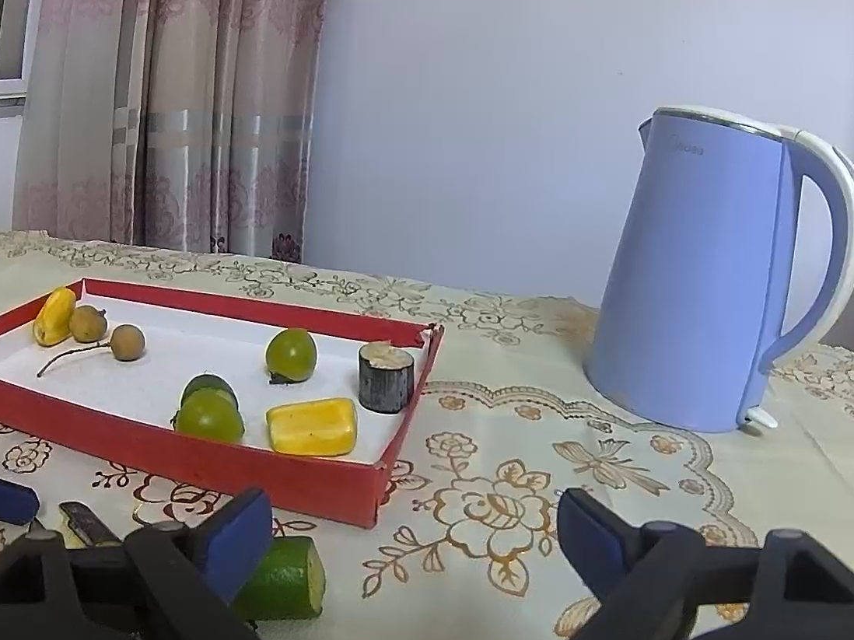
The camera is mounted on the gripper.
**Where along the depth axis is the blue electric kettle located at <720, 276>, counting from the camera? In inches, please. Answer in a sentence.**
From where the picture was taken, the blue electric kettle located at <720, 276> is about 14.3 inches away.

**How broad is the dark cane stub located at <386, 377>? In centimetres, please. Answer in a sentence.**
The width across the dark cane stub located at <386, 377> works out to 3.5 centimetres.

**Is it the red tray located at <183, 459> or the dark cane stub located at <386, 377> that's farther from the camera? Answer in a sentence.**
Seen from the camera, of the red tray located at <183, 459> and the dark cane stub located at <386, 377> the further one is the dark cane stub.

